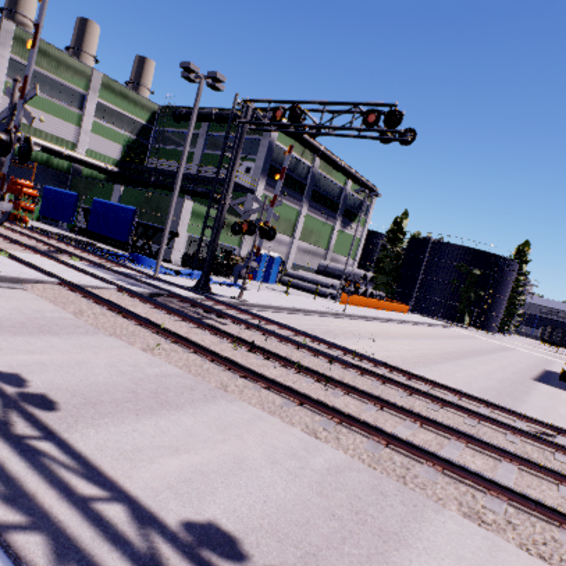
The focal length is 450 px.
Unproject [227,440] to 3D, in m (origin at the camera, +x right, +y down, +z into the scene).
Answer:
(-0.80, 2.27, 6.22)

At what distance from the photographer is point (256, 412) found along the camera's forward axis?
767cm

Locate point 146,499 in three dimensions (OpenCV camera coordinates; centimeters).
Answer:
(-138, 220, 433)

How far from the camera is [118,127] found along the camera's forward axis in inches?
1821

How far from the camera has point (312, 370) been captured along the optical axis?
1073 centimetres

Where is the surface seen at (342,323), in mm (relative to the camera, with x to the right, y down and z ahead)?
(3547, 2495, 26517)

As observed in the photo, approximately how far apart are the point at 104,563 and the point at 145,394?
3852mm

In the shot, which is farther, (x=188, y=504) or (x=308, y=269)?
(x=308, y=269)

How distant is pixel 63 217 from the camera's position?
28150mm

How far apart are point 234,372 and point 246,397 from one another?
1.24 m

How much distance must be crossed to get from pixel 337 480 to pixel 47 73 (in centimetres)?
4489

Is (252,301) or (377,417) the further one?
(252,301)

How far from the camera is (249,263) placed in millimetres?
21041

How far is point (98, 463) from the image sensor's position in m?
4.73

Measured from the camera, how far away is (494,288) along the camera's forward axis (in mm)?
72297

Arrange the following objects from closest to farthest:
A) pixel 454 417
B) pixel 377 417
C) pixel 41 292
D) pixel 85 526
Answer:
pixel 85 526 < pixel 377 417 < pixel 454 417 < pixel 41 292

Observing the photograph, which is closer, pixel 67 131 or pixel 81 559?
pixel 81 559

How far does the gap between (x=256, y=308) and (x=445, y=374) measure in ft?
30.2

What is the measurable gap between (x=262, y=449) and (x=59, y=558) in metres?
3.28

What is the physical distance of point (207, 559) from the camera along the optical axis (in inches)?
146

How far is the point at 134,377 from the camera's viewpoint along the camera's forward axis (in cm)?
772

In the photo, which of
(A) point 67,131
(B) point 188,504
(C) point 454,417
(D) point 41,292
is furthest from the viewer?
(A) point 67,131

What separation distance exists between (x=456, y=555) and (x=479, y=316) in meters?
72.9
